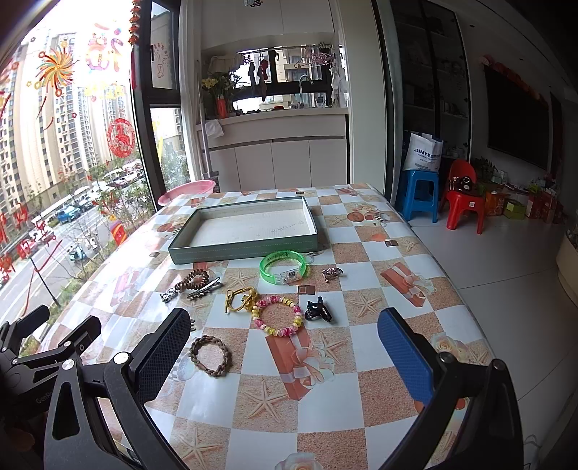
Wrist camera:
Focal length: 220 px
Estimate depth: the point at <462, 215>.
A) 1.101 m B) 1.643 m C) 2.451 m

B

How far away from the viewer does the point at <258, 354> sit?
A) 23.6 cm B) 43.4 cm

A

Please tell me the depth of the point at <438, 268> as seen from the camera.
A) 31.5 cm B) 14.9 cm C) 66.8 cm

A

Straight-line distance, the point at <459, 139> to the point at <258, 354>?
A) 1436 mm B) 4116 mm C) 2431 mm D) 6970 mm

C

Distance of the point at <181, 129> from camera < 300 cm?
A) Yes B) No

A

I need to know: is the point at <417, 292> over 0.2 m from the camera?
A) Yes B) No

A

